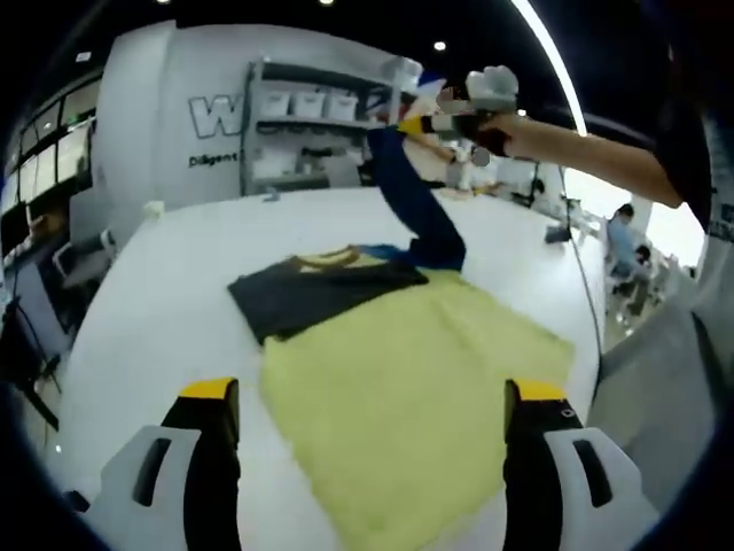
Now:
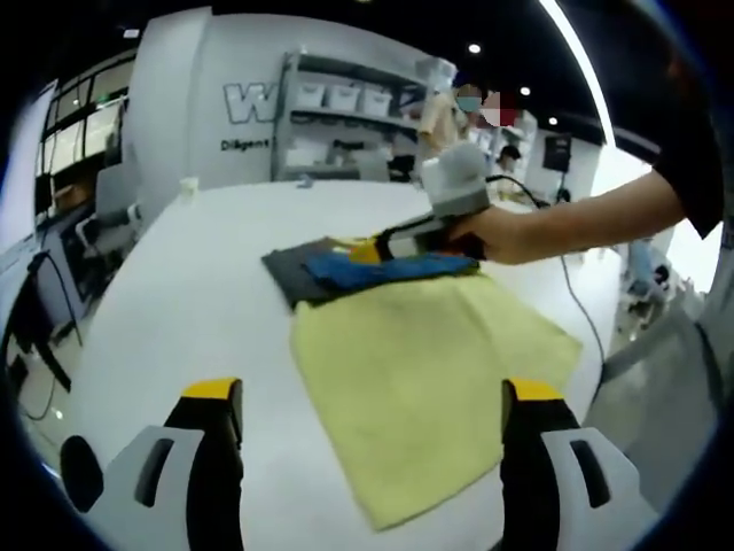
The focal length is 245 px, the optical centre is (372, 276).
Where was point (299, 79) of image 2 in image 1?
[264, 89]
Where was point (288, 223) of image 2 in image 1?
[255, 241]
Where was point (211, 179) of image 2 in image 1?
[181, 197]
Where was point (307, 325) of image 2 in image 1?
[278, 360]
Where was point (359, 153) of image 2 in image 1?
[328, 159]
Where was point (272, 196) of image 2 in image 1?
[239, 213]
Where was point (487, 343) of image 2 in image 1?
[475, 358]
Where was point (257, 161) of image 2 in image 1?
[226, 175]
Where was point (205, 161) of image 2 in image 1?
[174, 179]
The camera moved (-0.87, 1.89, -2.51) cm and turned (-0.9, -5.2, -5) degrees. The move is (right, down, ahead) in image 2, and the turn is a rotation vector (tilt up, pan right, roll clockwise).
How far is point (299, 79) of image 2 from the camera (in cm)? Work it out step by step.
In image 1: (264, 89)
Lens distortion: too large to triangulate
Depth by eye ~ 196.2 cm
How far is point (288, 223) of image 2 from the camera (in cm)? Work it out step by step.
In image 1: (255, 241)
Lens distortion: too large to triangulate
Depth by eye ~ 53.6 cm
